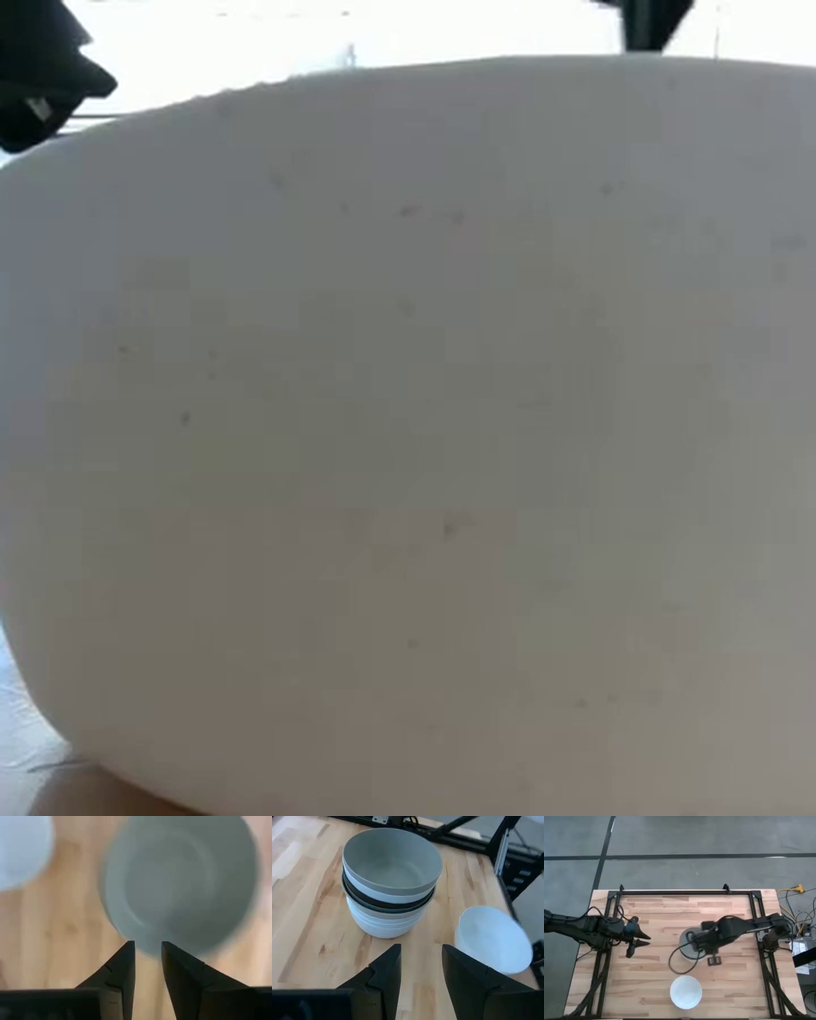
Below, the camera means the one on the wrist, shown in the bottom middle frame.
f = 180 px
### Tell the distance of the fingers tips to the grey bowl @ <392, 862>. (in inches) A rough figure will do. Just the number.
11

